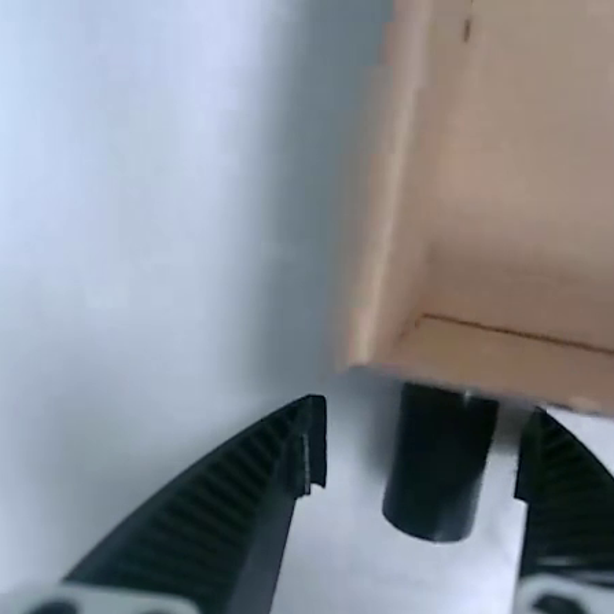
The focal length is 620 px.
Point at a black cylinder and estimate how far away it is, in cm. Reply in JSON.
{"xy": [438, 469], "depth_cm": 11.2}
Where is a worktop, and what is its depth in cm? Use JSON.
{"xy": [89, 208], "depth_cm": 13.4}
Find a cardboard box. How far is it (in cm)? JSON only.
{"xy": [581, 179], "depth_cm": 11.3}
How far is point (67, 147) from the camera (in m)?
0.132
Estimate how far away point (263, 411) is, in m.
0.135
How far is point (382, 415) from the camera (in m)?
0.130
